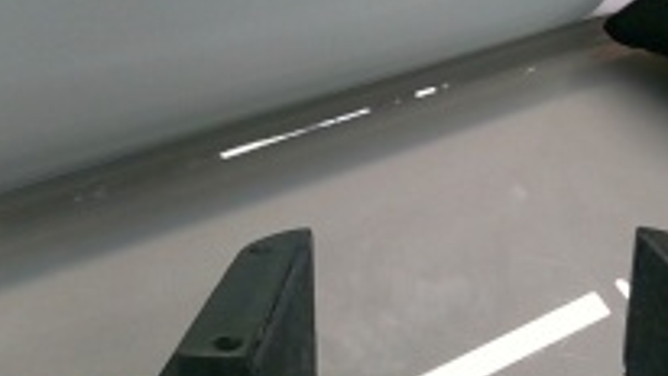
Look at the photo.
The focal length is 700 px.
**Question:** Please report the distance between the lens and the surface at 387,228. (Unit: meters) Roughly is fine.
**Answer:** 0.17 meters

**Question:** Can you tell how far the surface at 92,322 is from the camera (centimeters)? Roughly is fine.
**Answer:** 15 centimeters

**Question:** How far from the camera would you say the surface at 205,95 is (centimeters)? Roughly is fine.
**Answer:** 16 centimeters

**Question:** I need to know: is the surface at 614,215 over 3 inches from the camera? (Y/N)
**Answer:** Y

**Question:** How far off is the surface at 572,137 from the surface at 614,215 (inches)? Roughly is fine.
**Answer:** 1 inch

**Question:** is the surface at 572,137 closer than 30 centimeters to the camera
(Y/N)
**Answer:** Y

